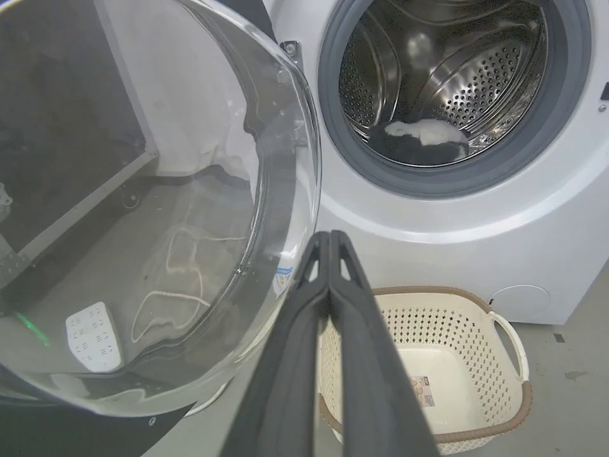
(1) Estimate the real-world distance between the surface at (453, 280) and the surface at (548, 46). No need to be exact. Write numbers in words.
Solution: Three hundred eighty-eight millimetres.
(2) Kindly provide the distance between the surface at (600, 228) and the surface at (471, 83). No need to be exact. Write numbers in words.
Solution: Three hundred ninety-two millimetres.
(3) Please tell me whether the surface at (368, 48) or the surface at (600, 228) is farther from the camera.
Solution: The surface at (368, 48).
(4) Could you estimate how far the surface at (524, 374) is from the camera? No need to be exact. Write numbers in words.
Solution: Three hundred ninety-two millimetres.
